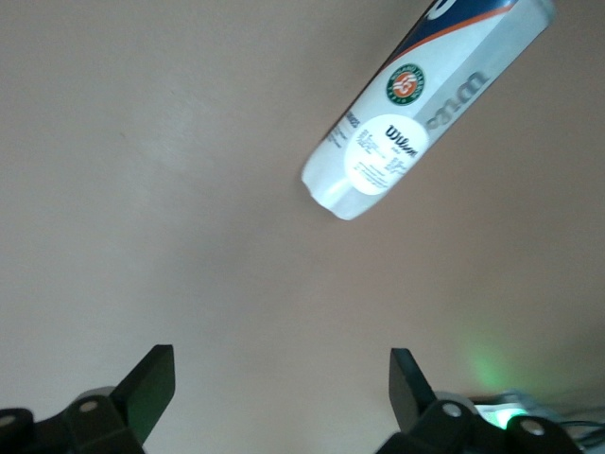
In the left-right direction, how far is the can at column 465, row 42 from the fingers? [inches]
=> Right 4.7 inches.
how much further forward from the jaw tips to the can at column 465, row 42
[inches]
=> 4.0 inches.
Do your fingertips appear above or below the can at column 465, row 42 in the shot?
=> Below.
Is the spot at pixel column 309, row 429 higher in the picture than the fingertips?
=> No.
